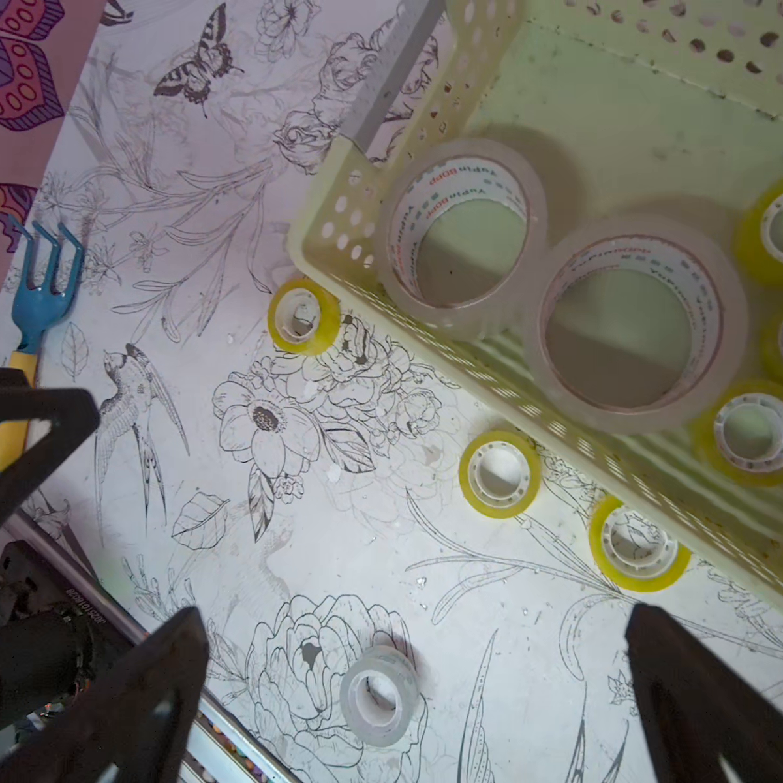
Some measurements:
So if I just push forward from here, do I pass within 4 cm of the large tape roll near (471,169)? Write 1 for yes and 0 for no.
0
